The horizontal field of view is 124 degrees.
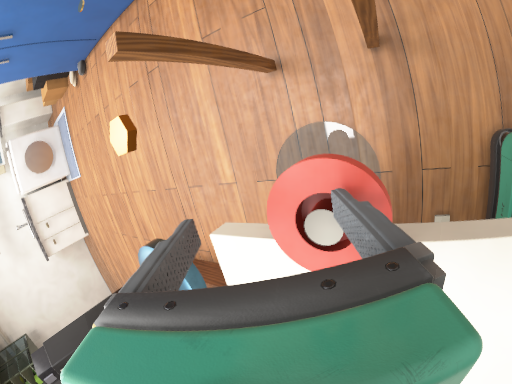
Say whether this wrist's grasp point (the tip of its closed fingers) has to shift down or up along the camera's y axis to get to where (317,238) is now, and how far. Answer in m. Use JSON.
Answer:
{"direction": "down", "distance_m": 0.021}

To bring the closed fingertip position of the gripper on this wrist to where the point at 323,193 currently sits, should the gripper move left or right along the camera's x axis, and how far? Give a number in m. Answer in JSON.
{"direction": "right", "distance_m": 0.057}

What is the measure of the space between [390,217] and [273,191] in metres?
0.108

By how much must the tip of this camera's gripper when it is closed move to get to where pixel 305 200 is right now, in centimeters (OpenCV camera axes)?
(4.2, -1.3, 4.4)

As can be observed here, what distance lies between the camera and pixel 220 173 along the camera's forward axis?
130.7cm

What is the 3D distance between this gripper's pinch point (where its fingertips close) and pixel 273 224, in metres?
0.053

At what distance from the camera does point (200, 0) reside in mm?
965

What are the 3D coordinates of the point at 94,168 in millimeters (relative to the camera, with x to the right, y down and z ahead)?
(-1816, -264, 2232)

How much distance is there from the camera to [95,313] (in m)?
2.576

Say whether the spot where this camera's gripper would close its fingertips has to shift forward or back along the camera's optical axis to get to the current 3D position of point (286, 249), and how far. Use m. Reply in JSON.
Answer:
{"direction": "forward", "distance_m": 0.053}

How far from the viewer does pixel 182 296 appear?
72 millimetres

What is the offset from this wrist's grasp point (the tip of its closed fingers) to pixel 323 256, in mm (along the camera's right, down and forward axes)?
(60, 42, 34)

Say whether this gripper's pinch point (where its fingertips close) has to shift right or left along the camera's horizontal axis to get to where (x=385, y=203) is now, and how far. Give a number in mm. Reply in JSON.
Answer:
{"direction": "right", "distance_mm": 98}

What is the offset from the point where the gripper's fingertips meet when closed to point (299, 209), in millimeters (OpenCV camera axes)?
(36, -4, 42)

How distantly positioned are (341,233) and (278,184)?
0.072 meters

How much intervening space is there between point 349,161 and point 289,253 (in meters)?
0.113

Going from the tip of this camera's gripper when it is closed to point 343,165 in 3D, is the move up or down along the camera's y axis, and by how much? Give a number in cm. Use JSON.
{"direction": "up", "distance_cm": 4.2}

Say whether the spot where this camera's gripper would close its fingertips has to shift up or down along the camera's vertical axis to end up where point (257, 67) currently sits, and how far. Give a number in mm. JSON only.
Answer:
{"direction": "up", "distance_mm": 499}

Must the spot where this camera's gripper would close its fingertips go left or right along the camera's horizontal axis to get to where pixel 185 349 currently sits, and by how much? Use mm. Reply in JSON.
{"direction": "left", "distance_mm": 23}

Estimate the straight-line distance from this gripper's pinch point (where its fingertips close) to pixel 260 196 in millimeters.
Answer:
1042
